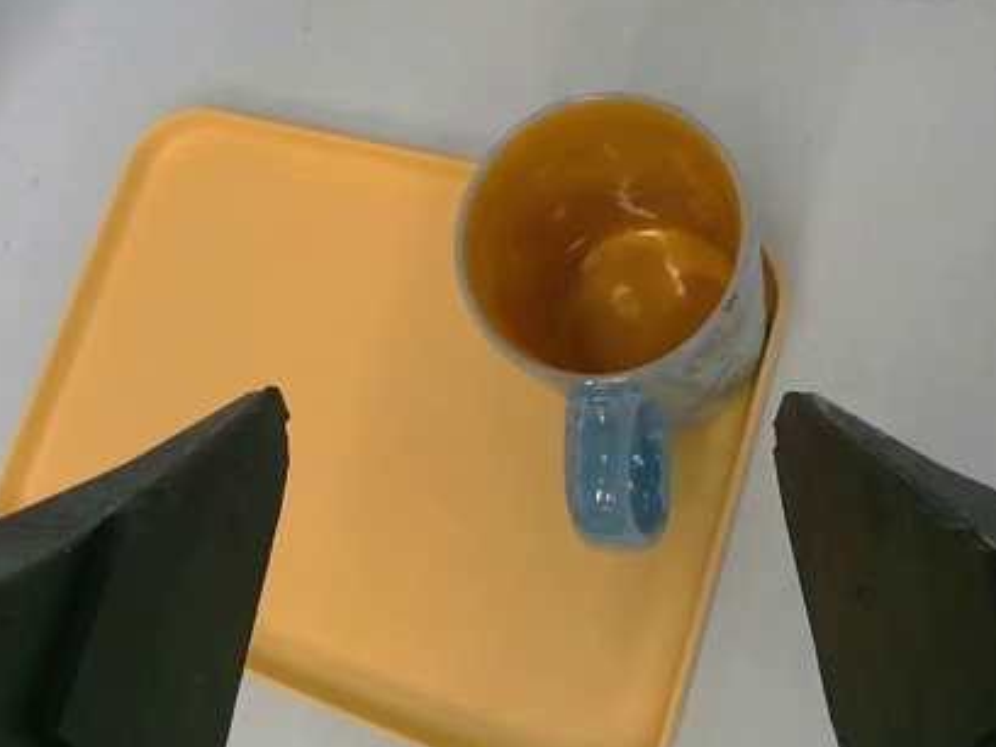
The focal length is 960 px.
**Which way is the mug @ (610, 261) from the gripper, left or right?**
Right.

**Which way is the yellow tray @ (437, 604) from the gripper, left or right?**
Left.

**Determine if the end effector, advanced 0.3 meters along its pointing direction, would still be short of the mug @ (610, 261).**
Nope.

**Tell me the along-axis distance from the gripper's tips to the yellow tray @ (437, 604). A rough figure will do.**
0.06 meters.

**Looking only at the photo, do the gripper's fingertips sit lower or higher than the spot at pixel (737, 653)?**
Higher.

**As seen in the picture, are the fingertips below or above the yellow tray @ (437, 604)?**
Above.

